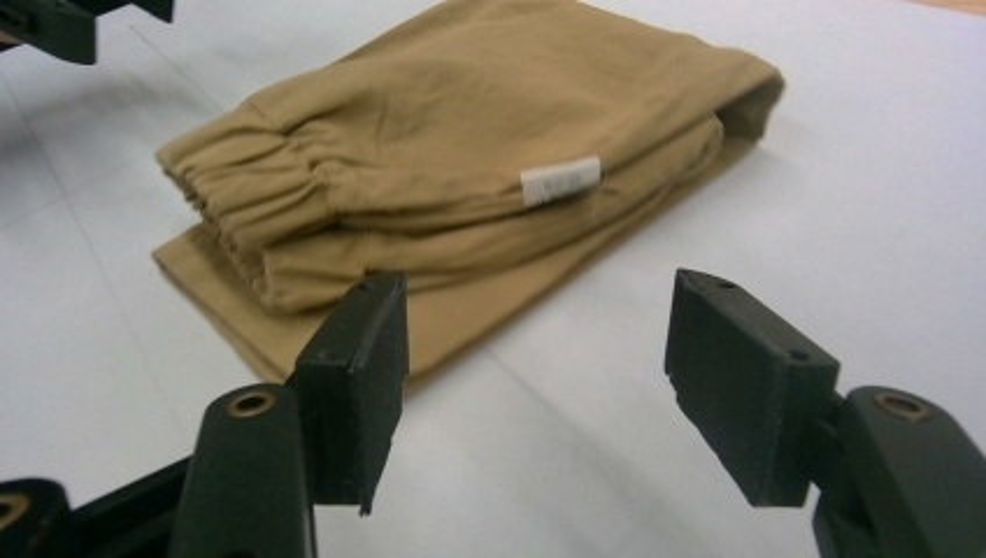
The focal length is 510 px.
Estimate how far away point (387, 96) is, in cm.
18.9
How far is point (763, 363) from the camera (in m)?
0.073
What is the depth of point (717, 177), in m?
0.210
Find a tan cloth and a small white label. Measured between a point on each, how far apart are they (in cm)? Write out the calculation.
Tan cloth: pixel (349, 180), depth ≈ 16.9 cm
Small white label: pixel (556, 180), depth ≈ 16.6 cm
Offset across the image ≈ 6.9 cm
Depth offset = 16.9 - 16.6 = 0.3 cm
Straight-line distance = √(offset across the image² + depth offset²) = √(6.9² + 0.3²) = 6.9 cm
